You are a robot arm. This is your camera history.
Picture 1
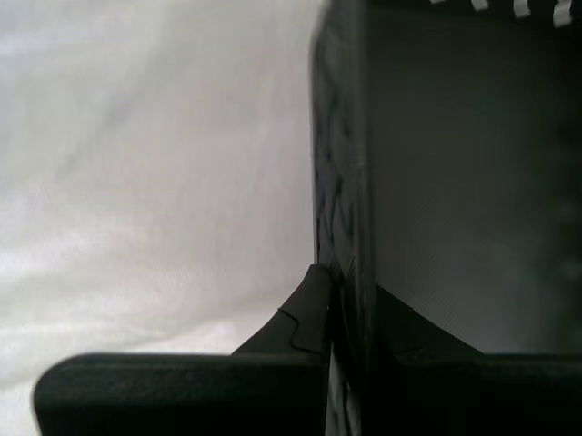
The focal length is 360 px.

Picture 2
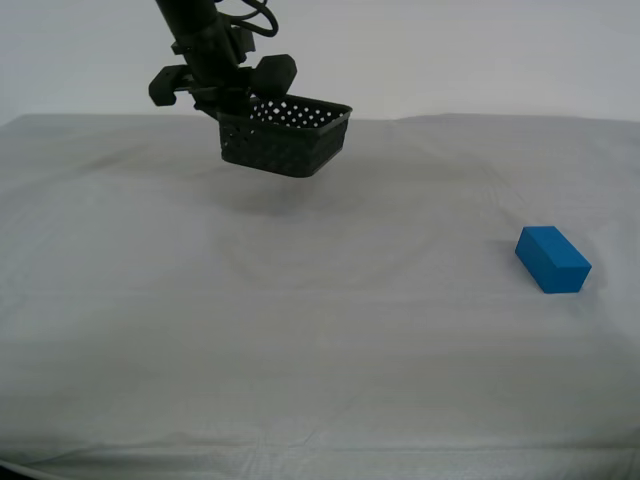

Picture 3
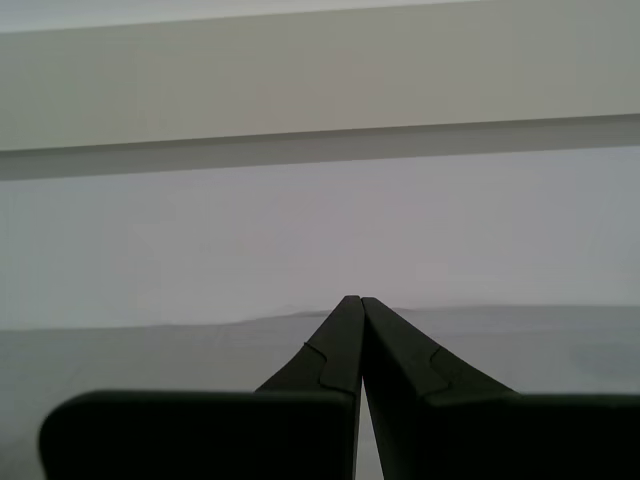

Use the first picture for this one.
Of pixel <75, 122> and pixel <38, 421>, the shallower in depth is pixel <38, 421>.
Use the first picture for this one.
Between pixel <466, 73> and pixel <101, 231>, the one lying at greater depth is pixel <101, 231>.
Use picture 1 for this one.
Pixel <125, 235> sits 19.5cm from the camera.
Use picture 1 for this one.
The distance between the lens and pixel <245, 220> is 20.2cm.
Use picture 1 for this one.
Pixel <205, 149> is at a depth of 20.0cm.
